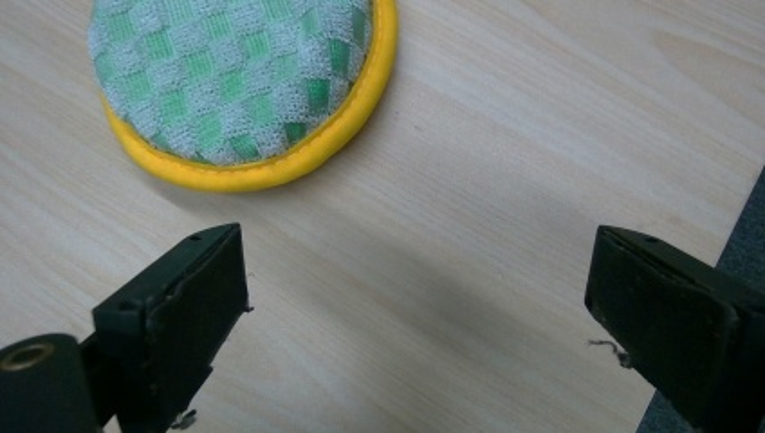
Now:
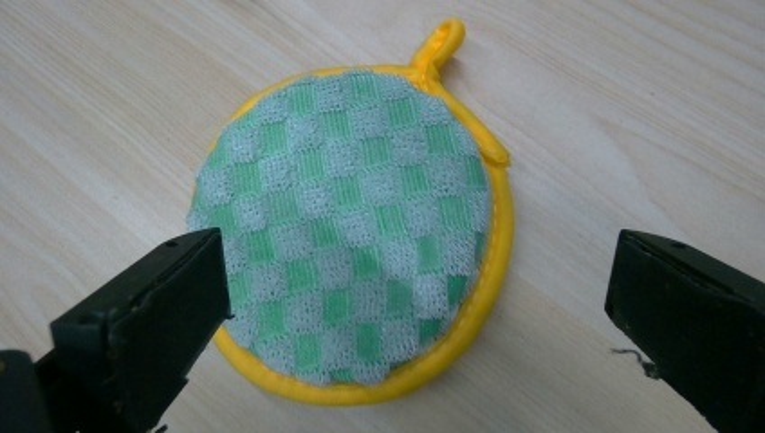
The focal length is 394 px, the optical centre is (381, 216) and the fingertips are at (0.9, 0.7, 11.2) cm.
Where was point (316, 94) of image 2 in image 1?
out of view
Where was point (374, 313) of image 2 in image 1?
[266, 83]
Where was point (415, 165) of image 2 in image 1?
out of view
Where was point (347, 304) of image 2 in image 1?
[242, 82]
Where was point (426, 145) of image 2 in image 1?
out of view
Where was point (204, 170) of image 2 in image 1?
out of view
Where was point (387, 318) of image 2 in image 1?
[277, 85]
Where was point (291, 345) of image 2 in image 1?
[194, 124]
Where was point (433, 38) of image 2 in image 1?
out of view
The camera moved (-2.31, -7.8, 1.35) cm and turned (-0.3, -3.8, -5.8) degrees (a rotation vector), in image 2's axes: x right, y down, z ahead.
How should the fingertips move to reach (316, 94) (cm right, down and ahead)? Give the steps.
In image 1: out of view, so can't triangulate
Estimated depth ~ 13.3 cm
Right of the camera = (x - centre x) * depth / focal length = (316 - 381) * 13.3 / 394 = -2.2 cm
Down from the camera = (y - centre y) * depth / focal length = (94 - 216) * 13.3 / 394 = -4.1 cm
Offset = (right, down, depth) - fingertips = (-2.2, -4.1, 13.3) - (0.9, 0.7, 11.2) = (-3.1, -4.8, 2.1) cm
Would the fingertips close on that exact spot? no
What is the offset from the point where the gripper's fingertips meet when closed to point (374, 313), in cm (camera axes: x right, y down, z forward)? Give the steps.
In image 1: (266, 83)
Lens distortion: small
Without the rotation = (266, 83) rotated by (0.3, 3.8, 5.8) degrees = (307, 73)
Parallax in y = 73 - 313 = -240 px
Pixels from centre = 73 - 216 = -143 px
Depth = (focal length * move down - pixels from centre * move ahead) / parallax = (394 * (-7.8) - (-143) * 1.35) / (-240) = (-3073.2 - (-193.05)) / (-240) = -2880.15 / (-240) = 12.0 cm
Right of the camera = (x - centre x) * depth / focal length = (374 - 381) * 12.0 / 394 = -0.2 cm
Down from the camera = (y - centre y) * depth / focal length = (313 - 216) * 12.0 / 394 = 3.0 cm
Offset = (right, down, depth) - fingertips = (-0.2, 3.0, 12.0) - (0.9, 0.7, 11.2) = (-1.1, 2.3, 0.8) cm
Would the fingertips close on that exact spot? no
